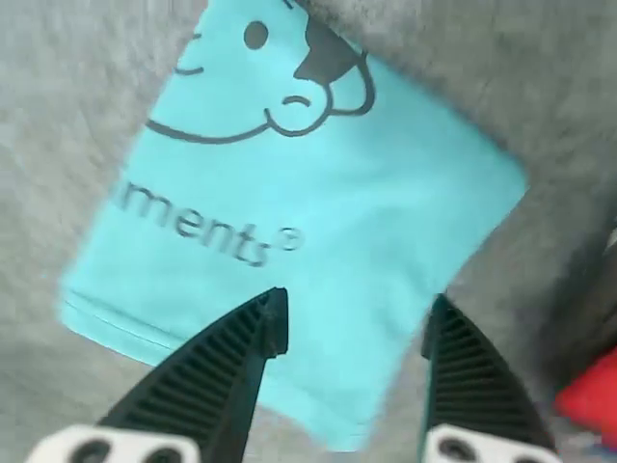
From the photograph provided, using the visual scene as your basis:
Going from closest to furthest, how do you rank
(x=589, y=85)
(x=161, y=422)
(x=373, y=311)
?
(x=161, y=422), (x=589, y=85), (x=373, y=311)

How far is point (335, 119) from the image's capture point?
19.4cm

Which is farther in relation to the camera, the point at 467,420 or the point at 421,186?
the point at 421,186

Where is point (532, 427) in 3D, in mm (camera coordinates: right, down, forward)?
(39, 36, 80)

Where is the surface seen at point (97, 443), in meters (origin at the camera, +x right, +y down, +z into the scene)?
(-0.036, 0.035, 0.072)

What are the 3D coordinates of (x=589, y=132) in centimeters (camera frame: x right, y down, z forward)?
(11.7, -4.3, 18.9)

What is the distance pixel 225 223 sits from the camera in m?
0.211

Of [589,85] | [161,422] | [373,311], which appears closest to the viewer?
[161,422]

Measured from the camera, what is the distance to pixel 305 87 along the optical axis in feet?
0.626

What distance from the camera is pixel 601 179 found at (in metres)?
0.194

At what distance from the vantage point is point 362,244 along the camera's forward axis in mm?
210

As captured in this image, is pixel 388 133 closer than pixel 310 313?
Yes

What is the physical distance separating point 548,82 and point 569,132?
0.078 feet

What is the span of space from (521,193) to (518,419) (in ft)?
0.458

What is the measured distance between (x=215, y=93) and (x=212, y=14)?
31mm

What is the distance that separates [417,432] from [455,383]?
17.0cm

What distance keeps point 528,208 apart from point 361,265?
3.20 inches

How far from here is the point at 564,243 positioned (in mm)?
204

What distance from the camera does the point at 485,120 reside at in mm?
190

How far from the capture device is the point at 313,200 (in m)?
0.205

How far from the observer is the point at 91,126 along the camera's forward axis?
0.661 feet

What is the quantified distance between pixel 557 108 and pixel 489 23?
4.7 cm
